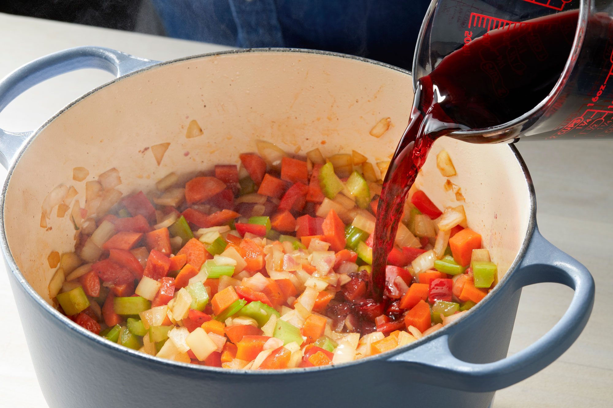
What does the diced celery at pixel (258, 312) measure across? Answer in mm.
12
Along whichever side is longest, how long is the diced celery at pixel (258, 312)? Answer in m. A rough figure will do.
0.02
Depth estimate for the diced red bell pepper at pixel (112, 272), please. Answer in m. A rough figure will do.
0.47
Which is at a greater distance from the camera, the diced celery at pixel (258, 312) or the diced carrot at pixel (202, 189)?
diced carrot
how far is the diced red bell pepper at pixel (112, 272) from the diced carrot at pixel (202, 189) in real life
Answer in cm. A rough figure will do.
8
